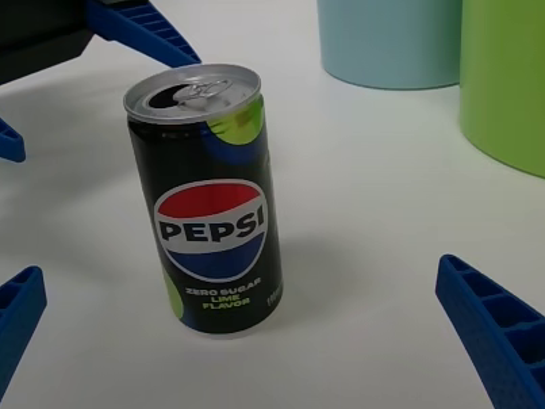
Out of the green bin and the can, which one is the farther away? Reply in plain English.
Comparing the can and the green bin, the more distant object is the green bin.
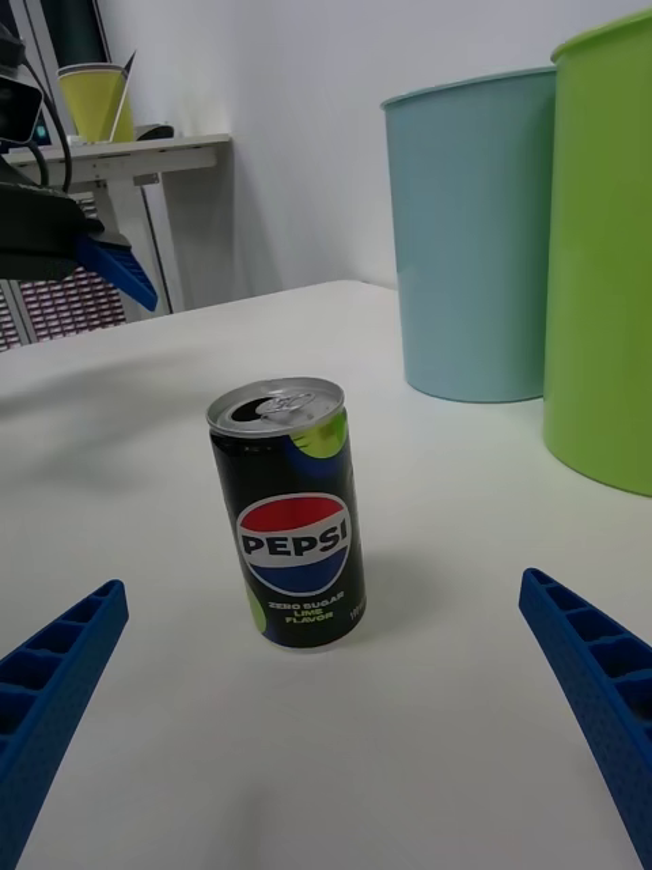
Out of the can and the blue bin, which one is the farther away? Reply in plain English.
Comparing the blue bin and the can, the more distant object is the blue bin.
